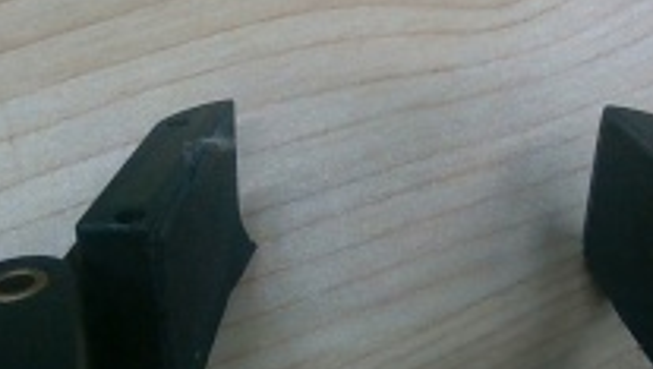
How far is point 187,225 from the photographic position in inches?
2.97

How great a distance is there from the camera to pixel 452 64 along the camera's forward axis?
12.2cm

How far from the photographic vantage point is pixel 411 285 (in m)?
0.107

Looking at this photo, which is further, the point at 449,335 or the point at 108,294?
the point at 449,335

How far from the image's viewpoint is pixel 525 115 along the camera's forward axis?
118 millimetres

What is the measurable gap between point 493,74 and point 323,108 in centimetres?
3.1

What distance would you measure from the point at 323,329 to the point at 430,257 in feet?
0.066

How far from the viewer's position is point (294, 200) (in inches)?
4.47

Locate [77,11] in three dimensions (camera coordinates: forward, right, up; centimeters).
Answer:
(12.9, -4.7, 3.3)

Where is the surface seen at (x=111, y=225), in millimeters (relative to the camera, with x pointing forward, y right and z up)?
(68, -21, -4)

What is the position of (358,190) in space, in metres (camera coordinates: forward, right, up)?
(0.113, 0.005, -0.001)

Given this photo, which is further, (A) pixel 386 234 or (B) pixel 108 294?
(A) pixel 386 234

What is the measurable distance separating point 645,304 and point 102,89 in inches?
3.68

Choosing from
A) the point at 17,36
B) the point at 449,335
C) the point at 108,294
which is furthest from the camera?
the point at 17,36

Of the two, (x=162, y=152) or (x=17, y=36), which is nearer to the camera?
(x=162, y=152)

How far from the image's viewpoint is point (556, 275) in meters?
0.107

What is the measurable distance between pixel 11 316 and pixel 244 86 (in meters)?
0.067

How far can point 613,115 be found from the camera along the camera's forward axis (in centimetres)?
8.9

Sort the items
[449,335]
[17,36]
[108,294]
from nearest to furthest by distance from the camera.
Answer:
1. [108,294]
2. [449,335]
3. [17,36]

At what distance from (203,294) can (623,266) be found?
0.052 metres

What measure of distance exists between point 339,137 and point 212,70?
0.087 feet

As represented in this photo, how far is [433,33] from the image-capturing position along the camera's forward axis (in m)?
0.125

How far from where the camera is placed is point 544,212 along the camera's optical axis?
0.363 ft
